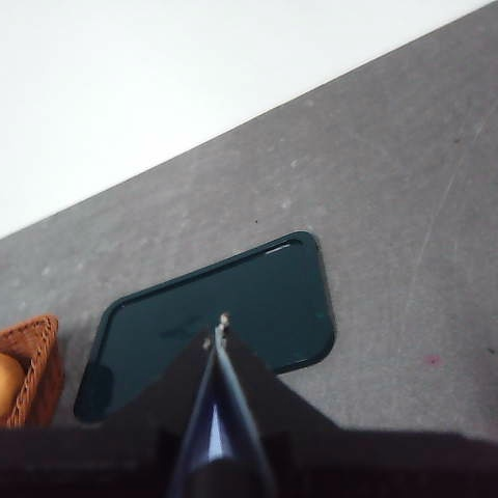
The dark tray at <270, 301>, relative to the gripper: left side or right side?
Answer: Right
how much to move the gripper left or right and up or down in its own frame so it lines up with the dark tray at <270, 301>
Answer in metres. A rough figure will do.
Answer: Right by 0.05 m and down by 0.14 m
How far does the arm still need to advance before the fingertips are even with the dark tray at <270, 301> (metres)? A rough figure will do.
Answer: 0.29 m
